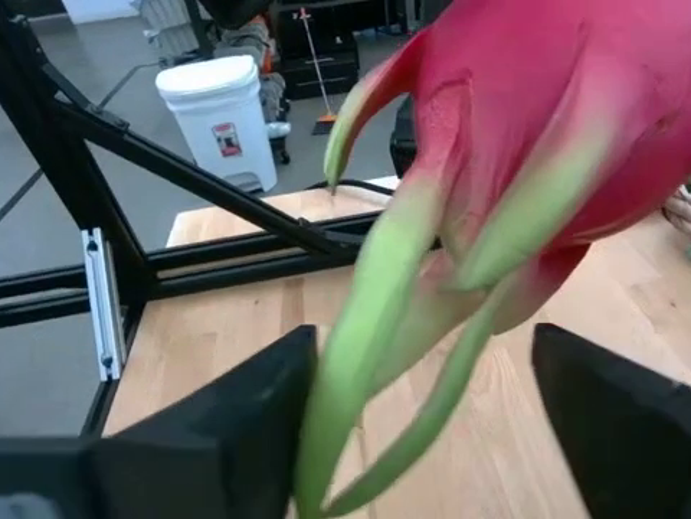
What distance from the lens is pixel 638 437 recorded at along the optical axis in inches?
2.57

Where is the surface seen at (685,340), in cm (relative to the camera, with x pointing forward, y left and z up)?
(39.1, -30.5, -7.3)

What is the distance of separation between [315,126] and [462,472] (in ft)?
9.014

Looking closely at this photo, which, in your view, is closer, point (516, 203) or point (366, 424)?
point (516, 203)

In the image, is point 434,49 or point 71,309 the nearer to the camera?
point 434,49

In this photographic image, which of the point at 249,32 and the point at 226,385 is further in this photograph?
the point at 249,32

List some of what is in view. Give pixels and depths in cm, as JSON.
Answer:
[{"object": "white lidded bin", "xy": [216, 117], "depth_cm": 205.9}]

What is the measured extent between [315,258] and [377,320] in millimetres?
450

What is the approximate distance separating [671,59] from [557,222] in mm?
45

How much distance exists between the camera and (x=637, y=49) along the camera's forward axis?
3.76 inches

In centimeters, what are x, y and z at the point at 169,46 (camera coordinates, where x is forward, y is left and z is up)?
(223.2, 81.8, 99.1)

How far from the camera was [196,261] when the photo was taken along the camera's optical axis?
57.2 centimetres

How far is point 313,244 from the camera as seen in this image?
1.722ft

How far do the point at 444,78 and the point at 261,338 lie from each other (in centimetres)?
39.8

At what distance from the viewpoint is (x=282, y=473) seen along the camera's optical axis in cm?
8.1

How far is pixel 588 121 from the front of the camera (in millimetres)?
91

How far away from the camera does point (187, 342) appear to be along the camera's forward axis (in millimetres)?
490

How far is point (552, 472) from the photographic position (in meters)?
0.328
